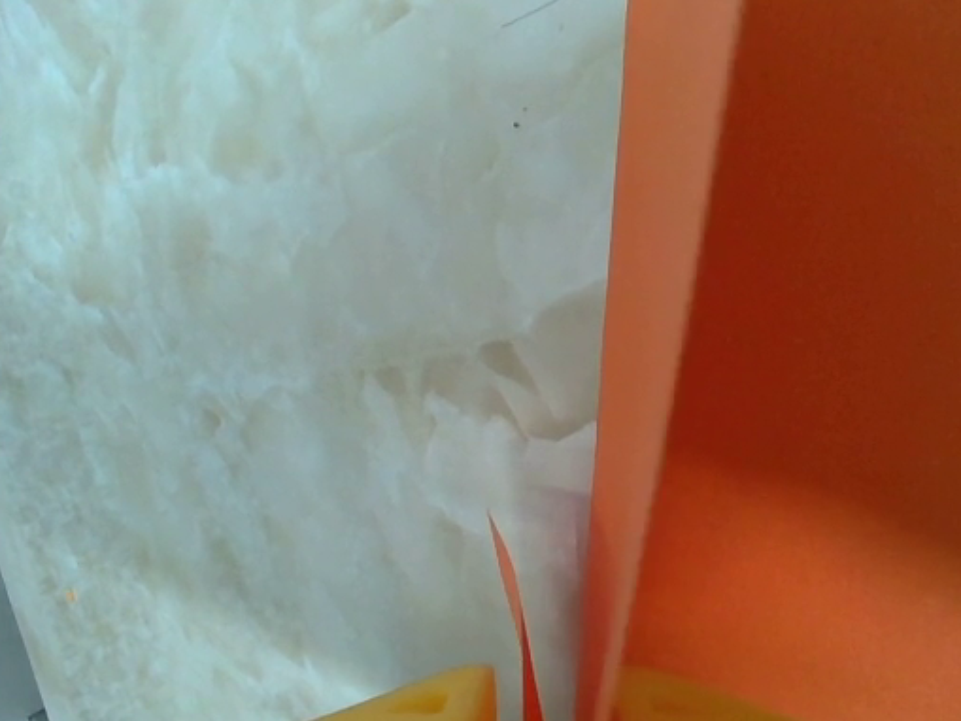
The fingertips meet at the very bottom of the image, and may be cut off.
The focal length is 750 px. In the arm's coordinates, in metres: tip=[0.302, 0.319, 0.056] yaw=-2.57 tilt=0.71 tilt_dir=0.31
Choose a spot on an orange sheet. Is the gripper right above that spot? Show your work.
Orange sheet: at (878, 325)
Where the gripper would land: (703, 580)
Gap right in the image ≈ 0.022 m
Gap up in the image ≈ 0.044 m
Image right, in the arm's axes = (cos(yaw), sin(yaw)) = (cos(-2.57), sin(-2.57)) = (-0.841, -0.541)
Image up, in the arm's axes = (-sin(yaw), cos(yaw)) = (0.541, -0.841)
Move = gap right × image right + gap up × image up = 0.022 × (-0.841, -0.541) + 0.044 × (0.541, -0.841) = (0.005, -0.049) m
Goal = tip + move = (0.302, 0.319) + (0.005, -0.049) = (0.307, 0.270) m
Distance to move = √(0.005² + (-0.049)²) = 0.049 m
Lined up (within 0.02 m)? 0.049 ≥ 0.02, so no
